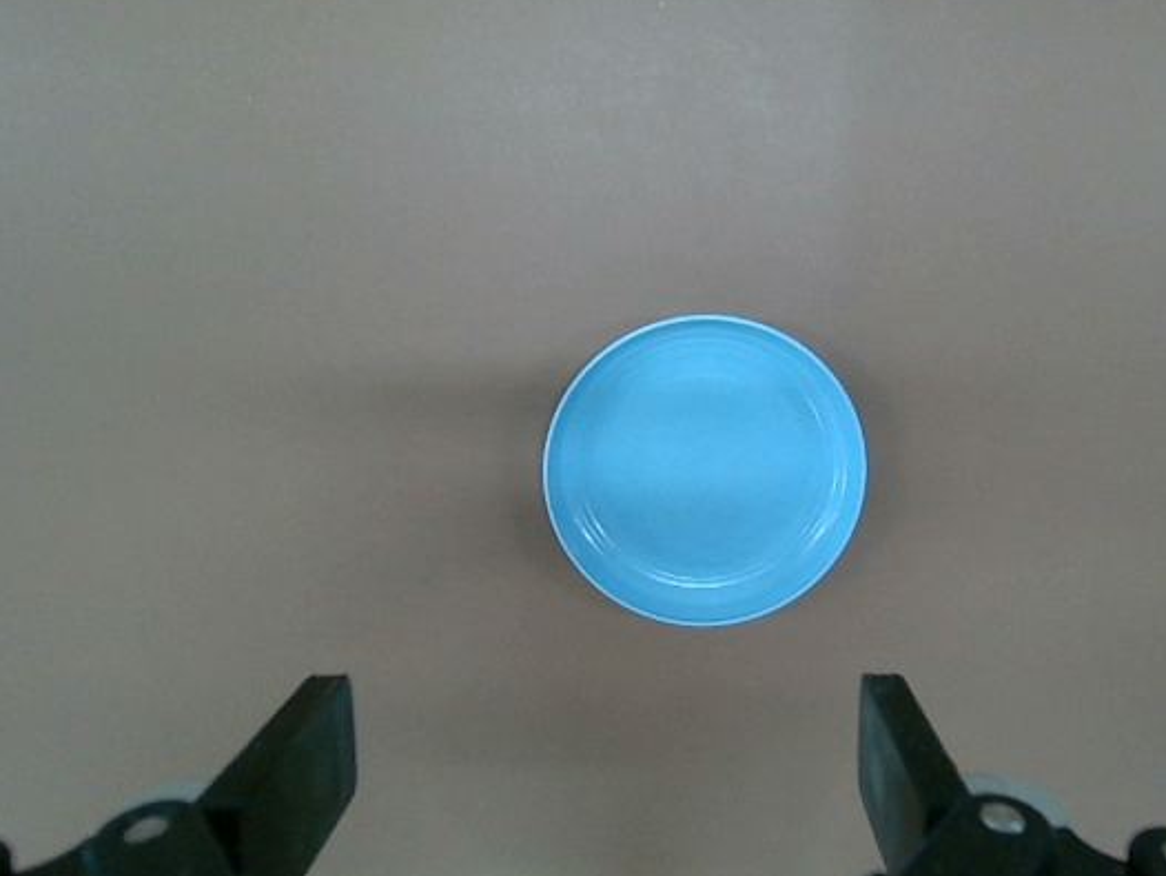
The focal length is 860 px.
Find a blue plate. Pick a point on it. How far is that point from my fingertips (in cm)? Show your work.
Where the fingertips would meet: pixel (609, 693), depth ≈ 16.4 cm
Blue plate: pixel (703, 460), depth ≈ 53.9 cm
Forward = object depth - fingertip depth = 53.9 - 16.4 = 37.5 cm
Right of the fingertips ≈ 3.6 cm
Down from the fingertips ≈ -0.5 cm
Straight-line distance = √(forward² + right² + down²) = √(37.5² + 3.6² + (-0.5)²) = 37.7 cm
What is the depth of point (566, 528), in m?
0.527
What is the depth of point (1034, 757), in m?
0.588
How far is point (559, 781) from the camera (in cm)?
57.9
